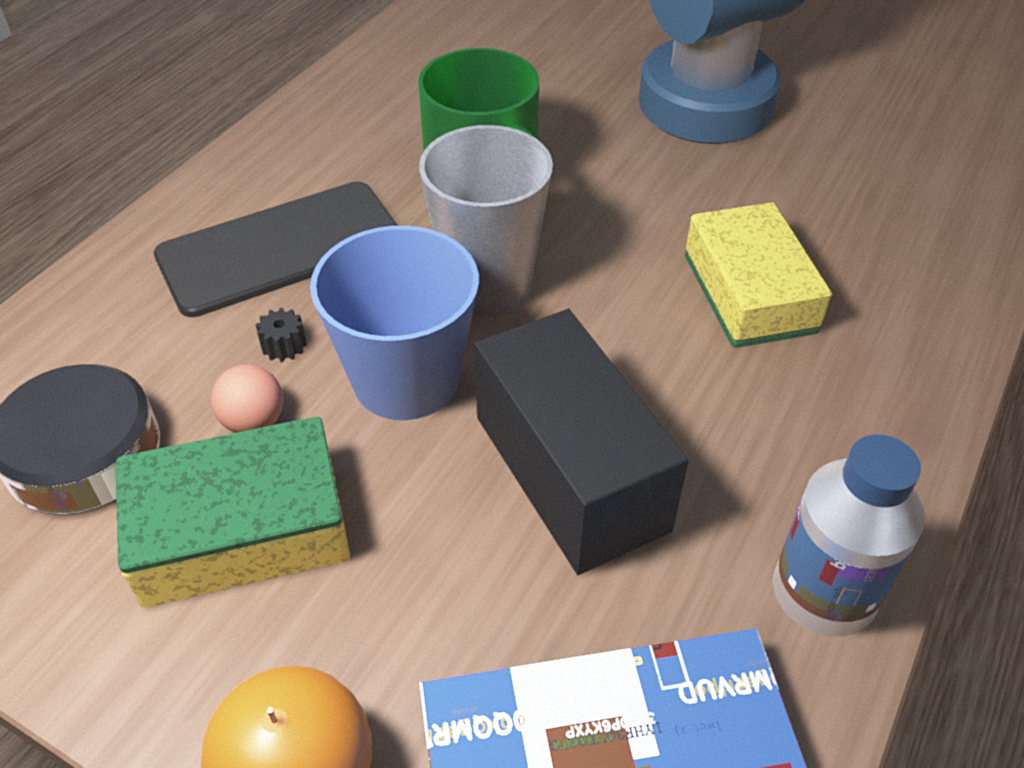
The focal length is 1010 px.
The can at column 72, row 436 or the point at column 266, row 138: which one is nearer the camera?
Answer: That would be the can at column 72, row 436.
Judging from the image, how far is the point at column 997, row 158 from the can at column 72, row 436? [m]
Answer: I'd say 0.668 m.
Any idea how far the cup at column 398, row 302 is from the ball at column 246, row 398? [m]
Answer: That's roughly 0.110 m.
How far is the point at column 663, row 463 located from the point at column 205, row 537? [m]
Answer: Looks like 0.225 m.
Does the point at column 997, row 158 appear closer to the camera than the ball at column 246, row 398 in this picture?
Answer: no
Find the depth of the cup at column 398, row 302. [m]
Answer: Somewhere near 0.608 m.
Compare the depth of the point at column 663, row 463 and the point at column 410, row 3; which is closer to the camera?
Answer: The point at column 663, row 463, it seems.
Would you say the point at column 415, row 150 lies more than 1 m from where the camera is?
Answer: no
